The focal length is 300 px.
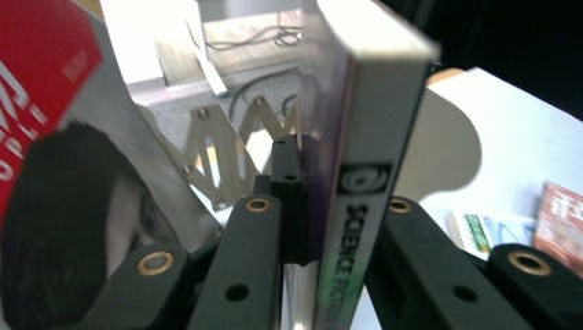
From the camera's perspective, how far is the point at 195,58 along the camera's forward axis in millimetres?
1945

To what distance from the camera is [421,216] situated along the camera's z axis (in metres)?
0.074

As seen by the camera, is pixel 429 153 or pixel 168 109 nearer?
pixel 429 153

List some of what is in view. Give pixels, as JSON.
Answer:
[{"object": "held magazine", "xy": [358, 136]}]

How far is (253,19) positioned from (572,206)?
8.202 ft

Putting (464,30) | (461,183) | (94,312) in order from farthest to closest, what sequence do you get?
1. (464,30)
2. (461,183)
3. (94,312)

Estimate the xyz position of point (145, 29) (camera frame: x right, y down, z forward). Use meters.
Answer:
(-0.722, -0.669, 1.465)

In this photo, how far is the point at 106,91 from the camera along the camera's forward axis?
0.165m

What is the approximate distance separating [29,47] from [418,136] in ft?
0.825

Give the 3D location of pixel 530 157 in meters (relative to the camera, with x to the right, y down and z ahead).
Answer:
(0.348, -0.011, 0.431)

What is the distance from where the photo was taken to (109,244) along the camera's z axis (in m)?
0.138

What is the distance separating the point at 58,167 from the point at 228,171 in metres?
0.164

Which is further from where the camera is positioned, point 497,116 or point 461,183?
point 497,116

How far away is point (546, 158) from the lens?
42.9 centimetres

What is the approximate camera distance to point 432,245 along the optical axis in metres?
0.063

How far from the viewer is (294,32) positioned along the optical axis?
2.281 m

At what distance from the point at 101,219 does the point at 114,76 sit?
87 millimetres

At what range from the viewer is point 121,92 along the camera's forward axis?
18.2cm
